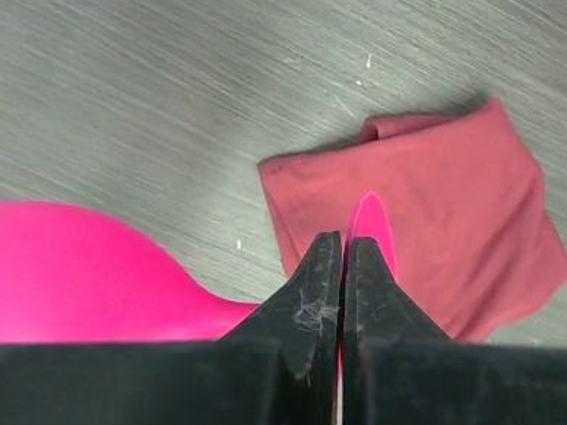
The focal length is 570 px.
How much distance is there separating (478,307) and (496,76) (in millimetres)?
176

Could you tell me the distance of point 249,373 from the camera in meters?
0.036

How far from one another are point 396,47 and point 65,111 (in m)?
0.237

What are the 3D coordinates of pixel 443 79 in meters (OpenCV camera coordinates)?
(0.117, -0.098, 0.406)

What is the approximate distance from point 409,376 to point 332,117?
38.8 cm

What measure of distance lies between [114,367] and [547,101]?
0.440 m

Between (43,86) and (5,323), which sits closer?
(5,323)

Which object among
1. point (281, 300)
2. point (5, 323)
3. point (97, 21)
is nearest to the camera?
point (281, 300)

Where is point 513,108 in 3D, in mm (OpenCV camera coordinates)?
(173, -78, 413)

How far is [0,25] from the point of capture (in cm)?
39.5

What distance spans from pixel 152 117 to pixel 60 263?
0.249m

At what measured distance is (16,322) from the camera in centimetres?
17.0

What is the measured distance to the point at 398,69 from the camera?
0.404 m

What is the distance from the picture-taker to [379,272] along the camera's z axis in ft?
0.378

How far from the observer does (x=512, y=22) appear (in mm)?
396

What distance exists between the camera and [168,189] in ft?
1.396

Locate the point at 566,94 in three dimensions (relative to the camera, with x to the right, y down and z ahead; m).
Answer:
(0.215, -0.090, 0.410)

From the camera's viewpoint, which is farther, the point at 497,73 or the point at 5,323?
the point at 497,73

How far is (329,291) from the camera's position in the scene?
104 millimetres

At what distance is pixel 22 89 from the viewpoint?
406 millimetres

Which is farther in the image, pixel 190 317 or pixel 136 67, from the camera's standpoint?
pixel 136 67

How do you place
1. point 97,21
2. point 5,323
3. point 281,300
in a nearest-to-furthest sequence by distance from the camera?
1. point 281,300
2. point 5,323
3. point 97,21
